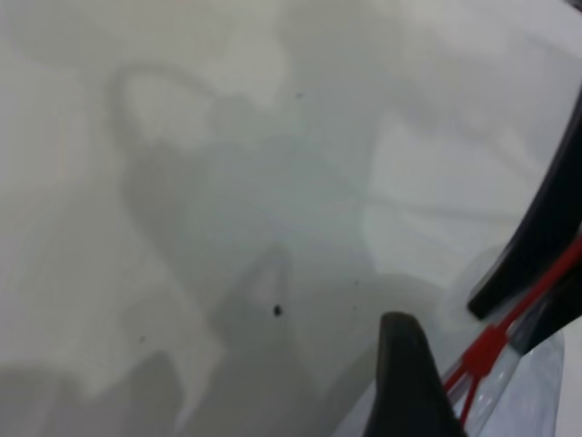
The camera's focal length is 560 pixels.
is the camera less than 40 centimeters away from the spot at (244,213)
yes
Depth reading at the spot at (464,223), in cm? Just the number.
31.1
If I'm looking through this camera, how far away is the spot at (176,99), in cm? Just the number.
24.2
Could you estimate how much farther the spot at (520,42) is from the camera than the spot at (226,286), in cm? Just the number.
14.8
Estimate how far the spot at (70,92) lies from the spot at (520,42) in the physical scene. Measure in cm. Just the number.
29.5
